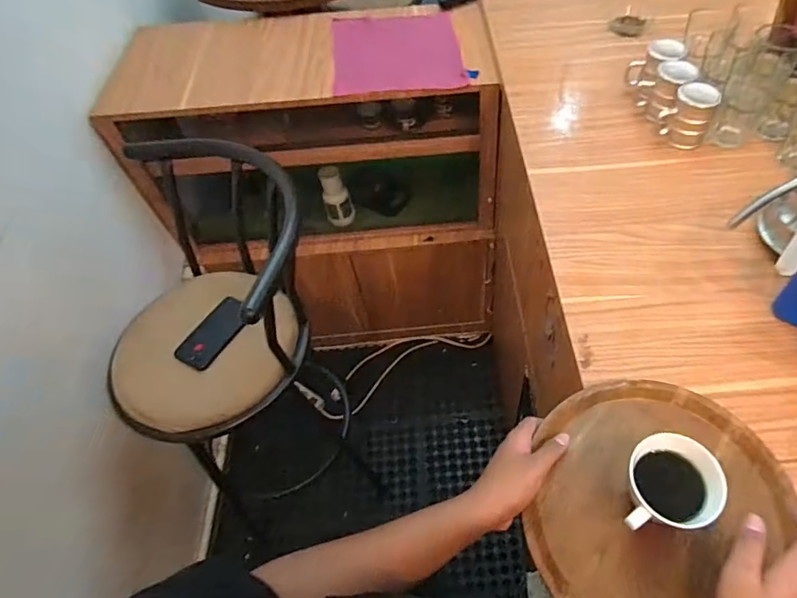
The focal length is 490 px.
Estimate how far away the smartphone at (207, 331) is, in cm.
97.3
